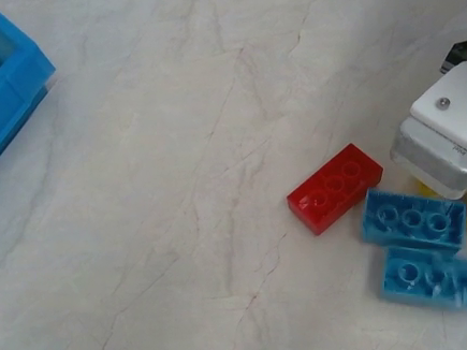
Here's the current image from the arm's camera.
Give the true size of the small blue brick at 396,220 along its longest axis. A rough figure will do. -> Probably 64 mm.
Grasp planning: width of the small blue brick at 396,220? A rough figure will do. -> 35 mm wide.
I'm about to grab the red lego. How wide is it? A rough figure will do. -> Around 35 mm across.
Next: overall length of the red lego. A rough figure will do. -> Roughly 67 mm.
Where along the depth axis is the red lego, counting from the camera? A rough figure will do. -> Around 294 mm.
